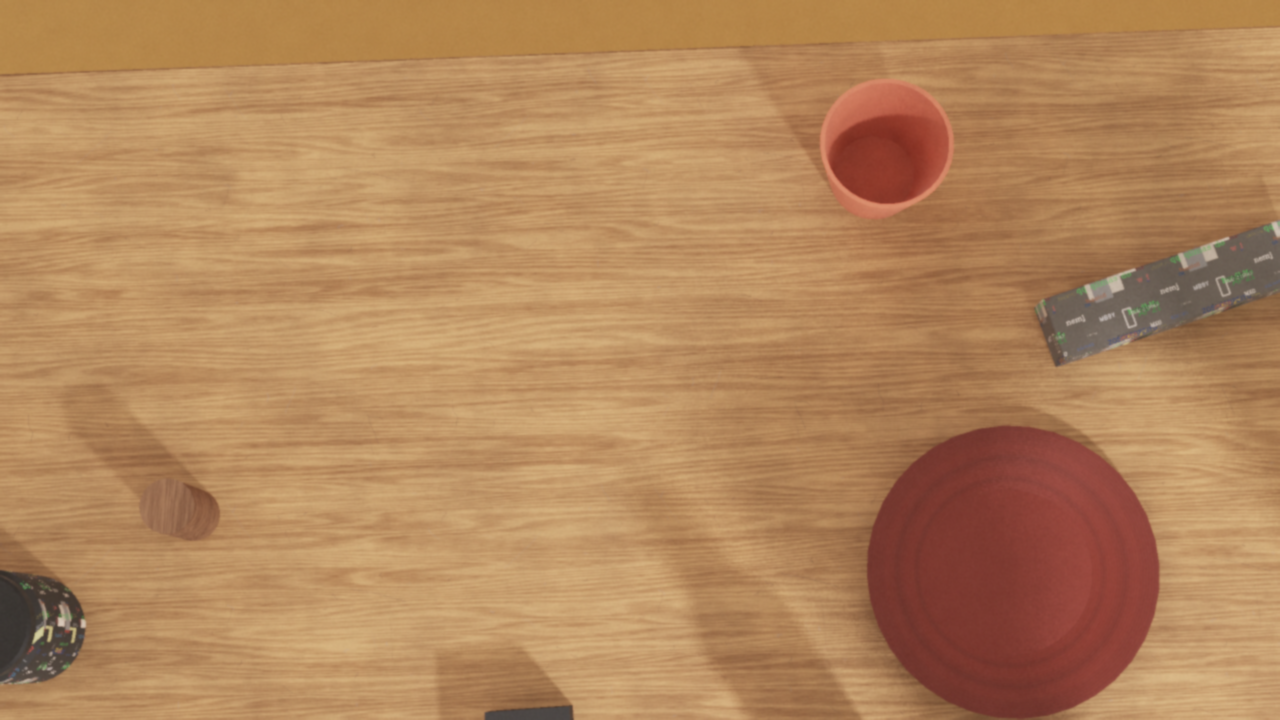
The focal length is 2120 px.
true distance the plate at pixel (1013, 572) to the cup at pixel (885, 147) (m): 0.3
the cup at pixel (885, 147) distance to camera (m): 1.5
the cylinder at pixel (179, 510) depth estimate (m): 1.4
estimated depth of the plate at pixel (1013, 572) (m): 1.5
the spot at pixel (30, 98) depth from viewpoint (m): 1.5
